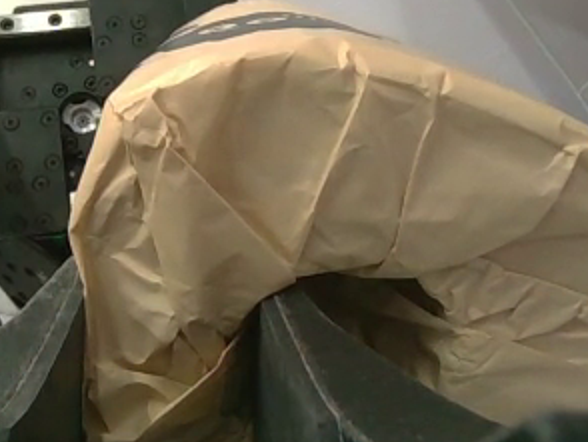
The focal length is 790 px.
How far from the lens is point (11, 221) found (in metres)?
0.290

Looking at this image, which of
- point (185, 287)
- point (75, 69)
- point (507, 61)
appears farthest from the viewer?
point (507, 61)

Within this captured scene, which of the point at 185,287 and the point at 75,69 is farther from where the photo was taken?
the point at 75,69

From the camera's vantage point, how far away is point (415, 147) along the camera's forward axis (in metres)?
0.119

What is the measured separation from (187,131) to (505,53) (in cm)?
81.2

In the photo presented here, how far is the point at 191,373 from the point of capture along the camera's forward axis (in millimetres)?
119

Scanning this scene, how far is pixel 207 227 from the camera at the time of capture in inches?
4.51

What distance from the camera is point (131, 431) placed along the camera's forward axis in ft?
0.385

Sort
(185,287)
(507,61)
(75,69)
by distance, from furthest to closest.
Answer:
(507,61)
(75,69)
(185,287)

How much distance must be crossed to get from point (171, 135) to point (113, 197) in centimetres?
1.4

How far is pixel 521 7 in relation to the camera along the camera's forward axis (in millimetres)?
861

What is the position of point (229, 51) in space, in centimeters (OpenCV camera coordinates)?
(-1.0, -2.6, 11.9)

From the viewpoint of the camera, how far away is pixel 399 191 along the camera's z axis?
12.0cm

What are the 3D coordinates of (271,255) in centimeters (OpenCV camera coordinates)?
(-0.4, 0.5, 11.7)

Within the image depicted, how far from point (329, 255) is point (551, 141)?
37 millimetres

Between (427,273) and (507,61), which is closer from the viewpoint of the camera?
(427,273)

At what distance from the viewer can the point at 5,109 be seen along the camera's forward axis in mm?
311

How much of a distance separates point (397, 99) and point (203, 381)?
51 millimetres

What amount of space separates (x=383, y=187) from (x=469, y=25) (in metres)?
0.785

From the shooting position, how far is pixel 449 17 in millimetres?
853

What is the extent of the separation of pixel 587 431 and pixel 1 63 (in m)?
0.318

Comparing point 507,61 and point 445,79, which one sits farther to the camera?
point 507,61

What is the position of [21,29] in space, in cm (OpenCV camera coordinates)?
(-11.2, -7.9, 30.8)
